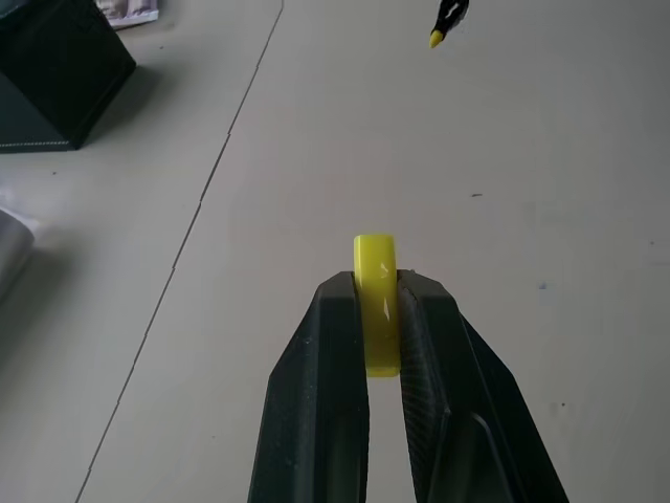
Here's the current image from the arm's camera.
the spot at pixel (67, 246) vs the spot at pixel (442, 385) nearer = the spot at pixel (442, 385)
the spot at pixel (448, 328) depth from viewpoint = 7.0 centimeters
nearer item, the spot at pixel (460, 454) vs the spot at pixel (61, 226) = the spot at pixel (460, 454)
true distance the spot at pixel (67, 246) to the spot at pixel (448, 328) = 27.8 centimeters
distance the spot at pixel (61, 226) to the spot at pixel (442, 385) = 30.2 centimeters
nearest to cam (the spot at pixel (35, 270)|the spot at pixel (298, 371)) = the spot at pixel (298, 371)
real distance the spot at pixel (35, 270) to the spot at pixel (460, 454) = 29.0 centimeters
